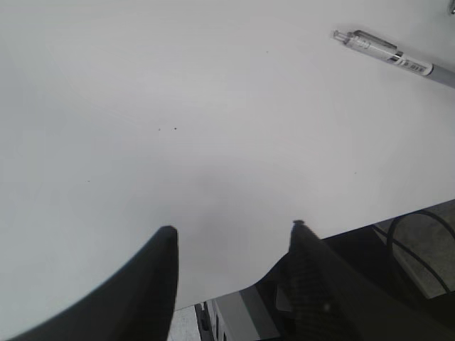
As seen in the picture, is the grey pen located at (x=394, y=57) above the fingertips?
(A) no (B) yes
B
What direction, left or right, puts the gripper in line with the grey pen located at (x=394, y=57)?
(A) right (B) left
A
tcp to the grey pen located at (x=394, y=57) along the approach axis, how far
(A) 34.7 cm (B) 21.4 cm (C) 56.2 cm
B
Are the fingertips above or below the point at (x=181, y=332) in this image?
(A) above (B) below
A
